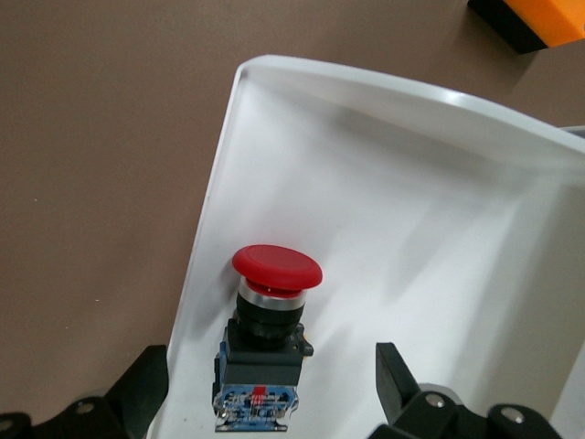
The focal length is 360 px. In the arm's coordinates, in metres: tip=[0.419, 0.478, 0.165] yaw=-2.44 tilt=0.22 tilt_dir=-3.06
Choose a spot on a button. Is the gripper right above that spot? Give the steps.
Button: pixel (263, 339)
Going straight down, the gripper lands at: (271, 349)
Gap right in the picture: about -0.004 m
Gap up in the picture: about 0.015 m
Picture right, in the arm's axes = (cos(yaw), sin(yaw)) = (cos(-2.44), sin(-2.44)) = (-0.764, -0.645)
Picture up, in the arm's axes = (-sin(yaw), cos(yaw)) = (0.645, -0.764)
Move = gap right * picture right + gap up * picture up = -0.004 * (-0.764, -0.645) + 0.015 * (0.645, -0.764) = (0.013, -0.009) m
New position = tip + move = (0.419, 0.478) + (0.013, -0.009) = (0.432, 0.469) m
Distance to move = sqrt(0.013^2 + (-0.009)^2) = 0.016 m
Lined up (within 0.02 m)? 0.016 < 0.02, so yes
